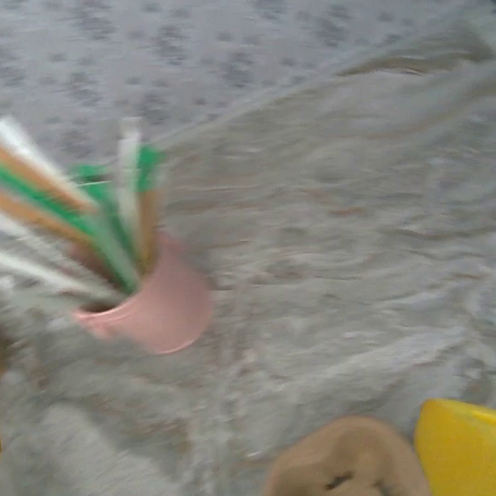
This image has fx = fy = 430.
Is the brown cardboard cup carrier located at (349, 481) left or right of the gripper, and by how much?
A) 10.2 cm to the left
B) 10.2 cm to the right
B
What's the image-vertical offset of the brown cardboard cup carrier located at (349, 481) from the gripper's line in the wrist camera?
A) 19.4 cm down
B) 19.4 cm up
A
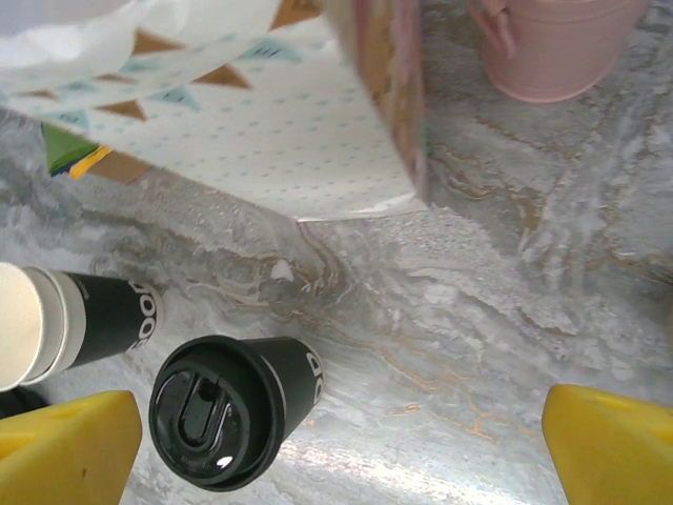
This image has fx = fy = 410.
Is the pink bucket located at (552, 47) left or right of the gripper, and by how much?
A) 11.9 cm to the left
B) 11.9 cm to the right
B
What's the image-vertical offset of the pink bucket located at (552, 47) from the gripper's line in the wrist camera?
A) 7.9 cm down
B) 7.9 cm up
B
